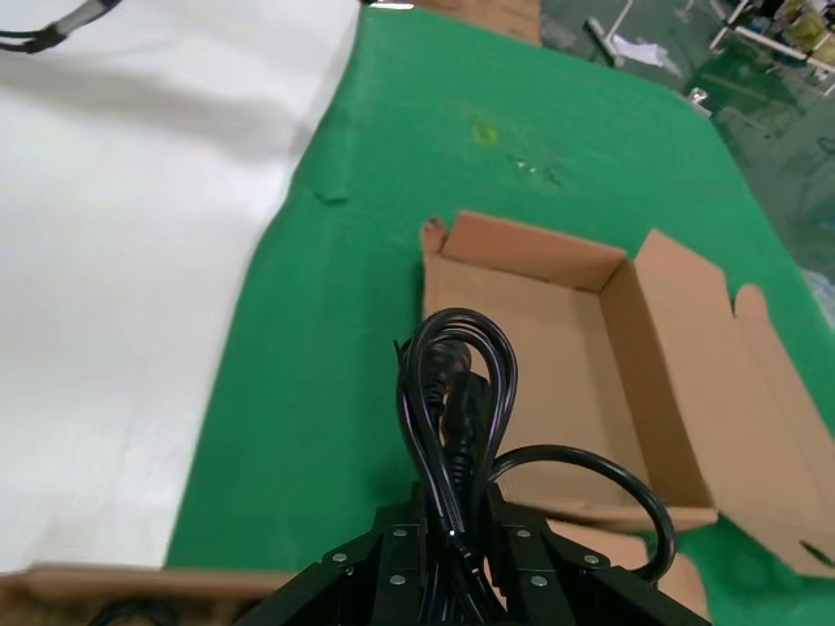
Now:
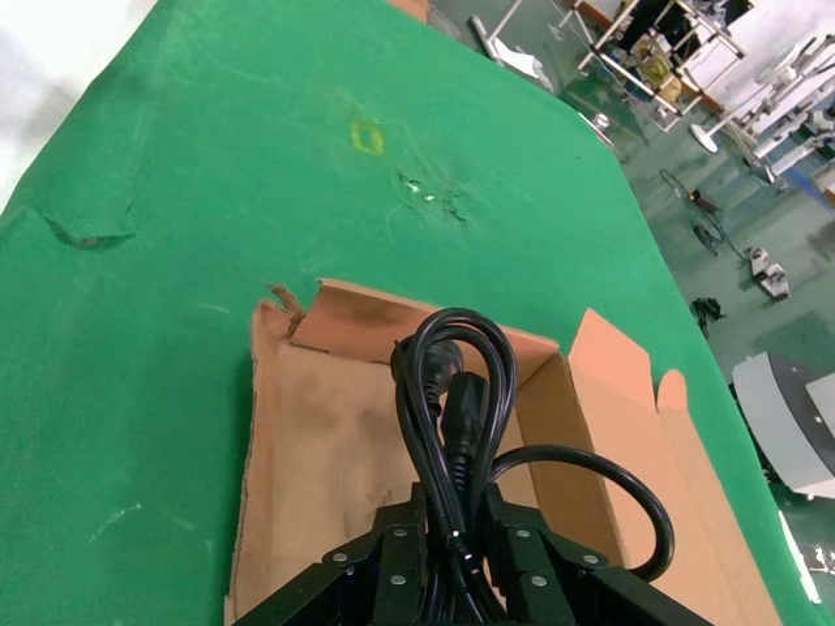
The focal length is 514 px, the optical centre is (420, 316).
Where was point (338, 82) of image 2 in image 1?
[462, 98]
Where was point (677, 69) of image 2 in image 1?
[832, 26]
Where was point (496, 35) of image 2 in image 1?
[614, 32]
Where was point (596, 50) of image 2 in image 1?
[730, 24]
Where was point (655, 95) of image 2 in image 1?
[808, 59]
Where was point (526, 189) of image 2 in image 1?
[616, 158]
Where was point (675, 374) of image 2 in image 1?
[752, 288]
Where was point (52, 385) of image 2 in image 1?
[324, 272]
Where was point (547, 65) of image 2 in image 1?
[674, 51]
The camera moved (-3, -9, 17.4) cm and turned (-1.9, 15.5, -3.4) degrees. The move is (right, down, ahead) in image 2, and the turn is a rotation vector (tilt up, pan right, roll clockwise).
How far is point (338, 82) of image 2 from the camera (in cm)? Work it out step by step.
In image 1: (462, 98)
Lens distortion: small
Corrected for the turn = (462, 98) rotated by (1.9, -15.5, 3.4) degrees = (335, 74)
Disparity in y = 74 - 82 = -8 px, too small to triangulate
Estimated depth ≈ 48.0 cm
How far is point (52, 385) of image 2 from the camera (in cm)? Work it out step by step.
In image 1: (324, 272)
Lens distortion: small
Corrected for the turn = (324, 272) rotated by (1.9, -15.5, 3.4) degrees = (172, 239)
Disparity in y = 239 - 385 = -146 px
Pixels from centre = 239 - 316 = -77 px
Depth = (focal length * move down - pixels from centre * move ahead) / disparity = (514 * (-9) - (-77) * 17.4) / (-146) = (-4626 - (-1339.8)) / (-146) = -3286.2 / (-146) = 22.5 cm
